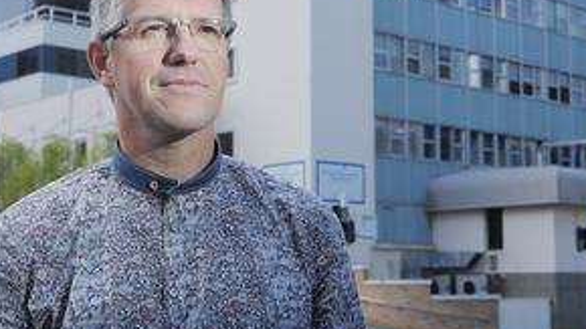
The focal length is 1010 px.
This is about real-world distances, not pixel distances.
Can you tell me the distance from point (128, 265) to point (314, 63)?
3292 centimetres

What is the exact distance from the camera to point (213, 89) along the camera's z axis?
237 cm

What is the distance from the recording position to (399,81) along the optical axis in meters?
37.9

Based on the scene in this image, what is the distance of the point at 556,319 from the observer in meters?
32.6

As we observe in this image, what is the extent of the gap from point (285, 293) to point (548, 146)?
131 ft

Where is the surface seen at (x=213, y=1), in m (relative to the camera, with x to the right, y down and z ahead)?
(-0.19, -0.39, 2.42)

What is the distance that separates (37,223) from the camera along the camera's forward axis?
7.26 ft

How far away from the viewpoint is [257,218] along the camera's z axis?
7.58ft

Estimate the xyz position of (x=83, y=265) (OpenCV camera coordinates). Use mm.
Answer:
(-439, 212, 2142)

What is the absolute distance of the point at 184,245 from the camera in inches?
86.1

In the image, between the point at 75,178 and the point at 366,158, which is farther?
the point at 366,158

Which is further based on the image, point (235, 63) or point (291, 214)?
point (235, 63)

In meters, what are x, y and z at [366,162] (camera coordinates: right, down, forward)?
(2.65, -0.08, 36.19)

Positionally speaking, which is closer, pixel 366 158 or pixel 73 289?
pixel 73 289

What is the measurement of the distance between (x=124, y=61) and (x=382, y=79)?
116ft

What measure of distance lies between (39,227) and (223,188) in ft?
1.37

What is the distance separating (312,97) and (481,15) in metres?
10.2

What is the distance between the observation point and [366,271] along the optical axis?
33.2 m

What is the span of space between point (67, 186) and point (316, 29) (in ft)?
108

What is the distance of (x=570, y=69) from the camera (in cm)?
4420

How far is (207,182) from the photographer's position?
2329mm
